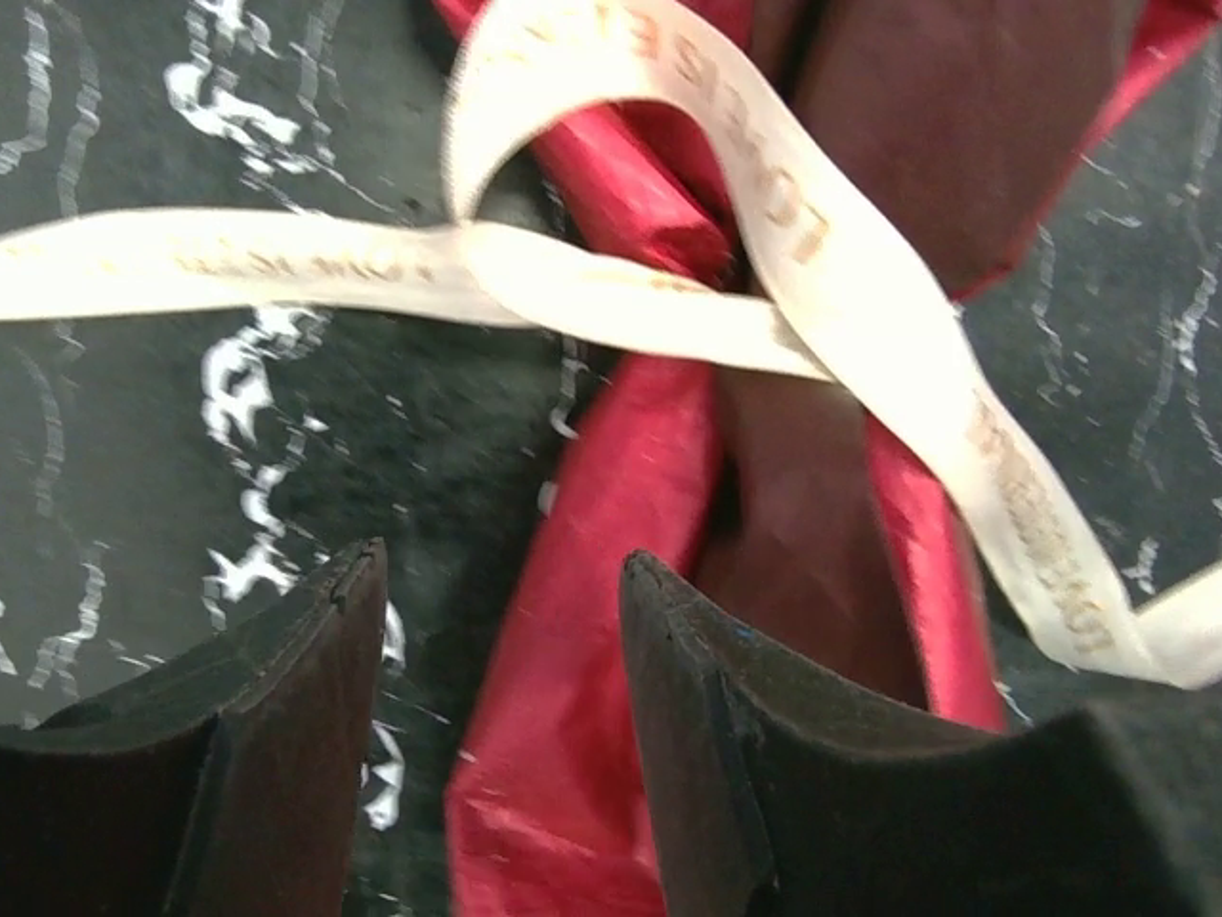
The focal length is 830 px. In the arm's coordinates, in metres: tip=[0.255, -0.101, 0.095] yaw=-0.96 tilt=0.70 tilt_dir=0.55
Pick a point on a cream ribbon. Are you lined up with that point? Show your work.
Cream ribbon: pixel (854, 325)
Going straight down, the gripper lands at: (485, 481)
Gap right in the picture: about 0.066 m
Gap up in the picture: about 0.043 m
Picture right, in the arm's axes = (cos(yaw), sin(yaw)) = (cos(-0.96), sin(-0.96)) = (0.574, -0.819)
Picture up, in the arm's axes = (-sin(yaw), cos(yaw)) = (0.819, 0.574)
Move = gap right * picture right + gap up * picture up = 0.066 * (0.574, -0.819) + 0.043 * (0.819, 0.574) = (0.073, -0.029) m
Target = tip + move = (0.255, -0.101) + (0.073, -0.029) = (0.328, -0.130) m
Distance to move = sqrt(0.073^2 + (-0.029)^2) = 0.079 m
Lined up (within 0.02 m)? 0.079 >= 0.02, so no
